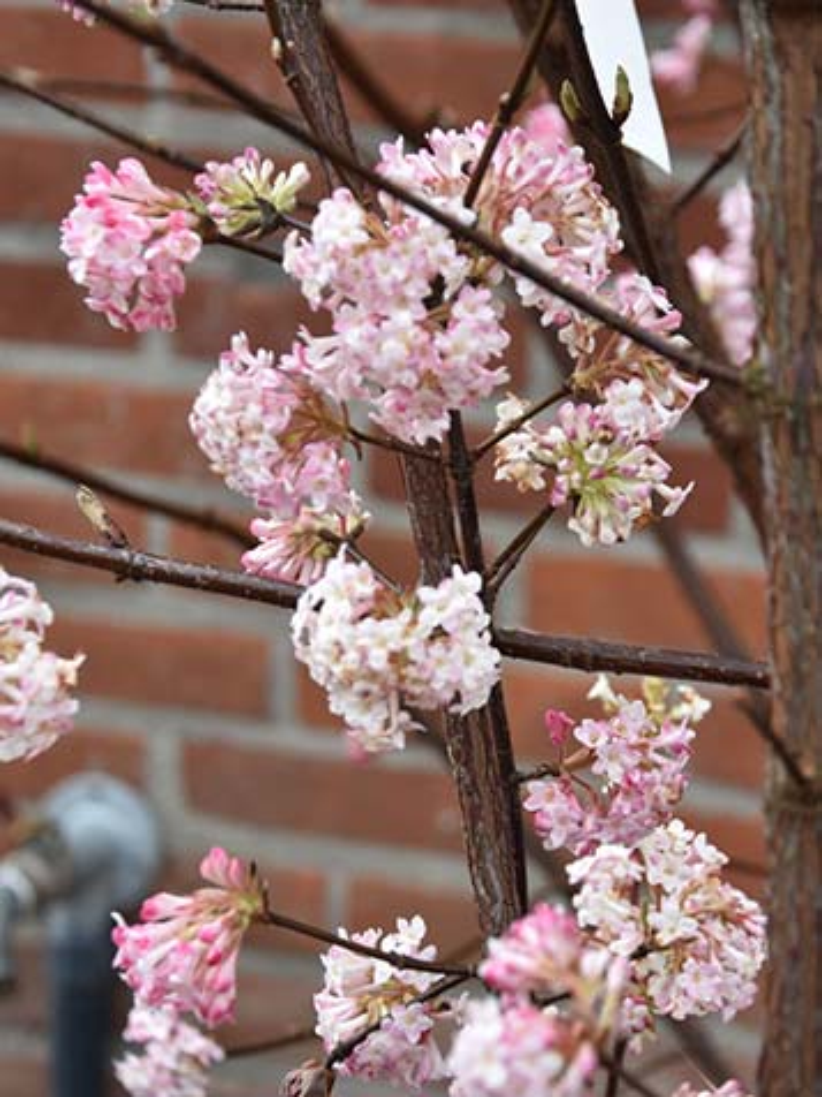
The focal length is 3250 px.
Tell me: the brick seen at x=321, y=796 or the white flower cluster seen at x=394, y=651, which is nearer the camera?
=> white flower cluster
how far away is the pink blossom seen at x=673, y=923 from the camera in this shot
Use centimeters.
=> 104.2
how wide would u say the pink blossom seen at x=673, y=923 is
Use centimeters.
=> 6.8
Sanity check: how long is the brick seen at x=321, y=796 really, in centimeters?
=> 19.8
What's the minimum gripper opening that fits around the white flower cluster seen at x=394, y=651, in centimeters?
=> 6.2
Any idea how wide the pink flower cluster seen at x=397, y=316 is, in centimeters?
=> 7.3
